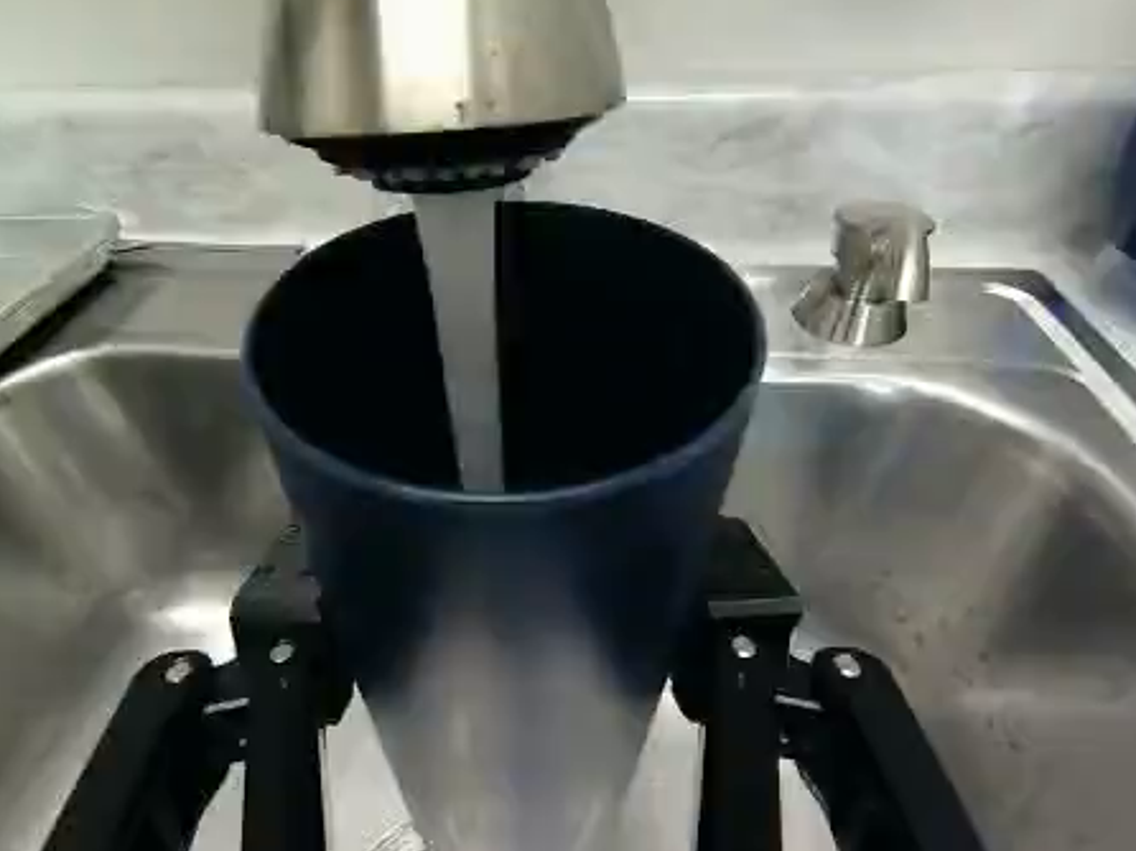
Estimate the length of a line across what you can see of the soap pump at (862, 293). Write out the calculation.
True span ≈ 6.7 cm
Opposite edges: (840, 342), (904, 206)
Span in pixels = √((904 − 840)² + (342 − 206)²) = 150 px
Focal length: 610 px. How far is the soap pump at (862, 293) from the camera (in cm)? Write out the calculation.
Depth = focal length × true span ÷ span in pixels = 610 × 6.7 ÷ 150 = 27.2 cm
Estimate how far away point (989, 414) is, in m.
0.26
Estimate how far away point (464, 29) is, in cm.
7.4
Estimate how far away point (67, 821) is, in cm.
9.2
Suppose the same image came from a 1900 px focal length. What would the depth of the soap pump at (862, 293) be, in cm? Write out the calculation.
Depth = focal length × true span ÷ span in pixels = 1900 × 6.7 ÷ 150 = 84.9 cm
